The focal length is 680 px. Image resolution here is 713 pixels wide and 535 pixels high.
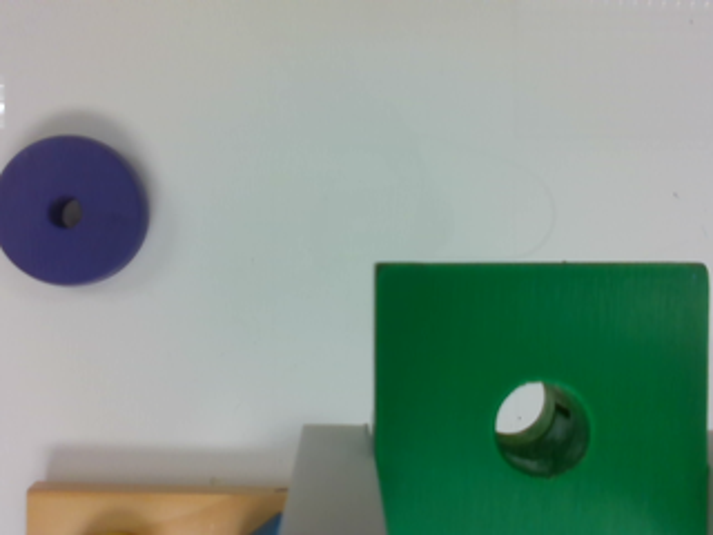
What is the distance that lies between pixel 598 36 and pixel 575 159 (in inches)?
2.65

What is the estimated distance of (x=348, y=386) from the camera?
0.372 metres

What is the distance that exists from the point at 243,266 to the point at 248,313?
0.026m

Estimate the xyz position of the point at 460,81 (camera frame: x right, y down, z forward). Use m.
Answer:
(0.055, -0.100, 0.371)

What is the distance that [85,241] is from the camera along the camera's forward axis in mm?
355

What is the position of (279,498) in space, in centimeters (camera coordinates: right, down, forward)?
(-4.0, 12.0, 35.4)

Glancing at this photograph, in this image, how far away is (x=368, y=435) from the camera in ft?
0.340

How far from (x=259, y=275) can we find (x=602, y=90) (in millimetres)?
211

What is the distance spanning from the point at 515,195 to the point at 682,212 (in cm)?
9.1

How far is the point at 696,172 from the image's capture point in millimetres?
375

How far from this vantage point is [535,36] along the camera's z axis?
0.372m

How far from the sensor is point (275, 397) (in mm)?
371

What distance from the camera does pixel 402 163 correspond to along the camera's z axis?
37.1 cm

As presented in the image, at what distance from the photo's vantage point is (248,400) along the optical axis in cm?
37.1

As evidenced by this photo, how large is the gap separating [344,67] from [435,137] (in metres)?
0.062

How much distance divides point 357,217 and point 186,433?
0.489 ft

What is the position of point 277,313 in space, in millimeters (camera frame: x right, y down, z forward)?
(-44, 26, 371)

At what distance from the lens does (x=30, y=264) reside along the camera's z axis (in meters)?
0.356
